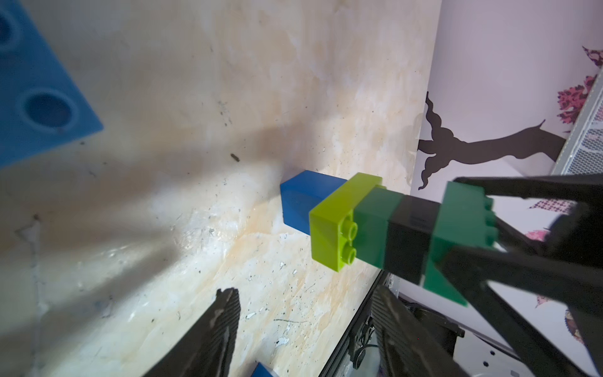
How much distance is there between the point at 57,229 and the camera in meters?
0.067

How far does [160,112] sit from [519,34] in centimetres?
65.8

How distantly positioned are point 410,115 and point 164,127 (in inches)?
17.05

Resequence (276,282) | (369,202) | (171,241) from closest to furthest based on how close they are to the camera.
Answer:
1. (171,241)
2. (369,202)
3. (276,282)

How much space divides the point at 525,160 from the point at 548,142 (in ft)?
0.155

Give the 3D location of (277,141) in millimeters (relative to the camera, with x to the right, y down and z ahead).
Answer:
(-17, -24, 140)

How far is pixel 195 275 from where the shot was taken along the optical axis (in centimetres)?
11.1

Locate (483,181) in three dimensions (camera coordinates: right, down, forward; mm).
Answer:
(113, 0, 132)

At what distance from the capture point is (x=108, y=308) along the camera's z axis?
8.3cm

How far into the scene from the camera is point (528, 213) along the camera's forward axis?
19.49 inches

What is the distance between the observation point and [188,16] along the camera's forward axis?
0.085 m

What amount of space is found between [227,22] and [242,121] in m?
0.042

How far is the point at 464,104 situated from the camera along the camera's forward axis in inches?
20.24

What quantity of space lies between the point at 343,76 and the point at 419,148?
510 mm

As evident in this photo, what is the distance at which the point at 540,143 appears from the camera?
0.454 m

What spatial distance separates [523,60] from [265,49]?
598 millimetres

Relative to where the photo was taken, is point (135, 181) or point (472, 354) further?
point (472, 354)

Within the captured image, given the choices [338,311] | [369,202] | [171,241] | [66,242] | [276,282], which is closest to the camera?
[66,242]

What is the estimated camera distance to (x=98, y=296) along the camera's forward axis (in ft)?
0.260

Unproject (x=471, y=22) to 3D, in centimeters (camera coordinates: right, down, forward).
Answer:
(37.1, -32.8, 46.4)

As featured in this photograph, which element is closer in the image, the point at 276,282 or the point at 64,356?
the point at 64,356

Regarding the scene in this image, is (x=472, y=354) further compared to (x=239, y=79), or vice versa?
(x=472, y=354)

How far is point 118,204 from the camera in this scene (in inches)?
3.10
